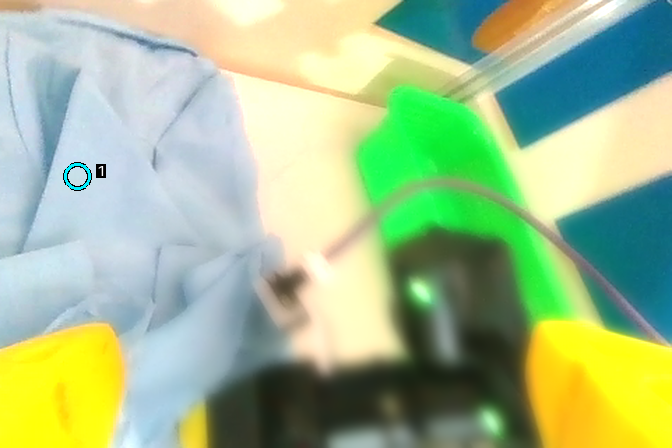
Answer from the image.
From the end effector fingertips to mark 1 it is 337 mm.
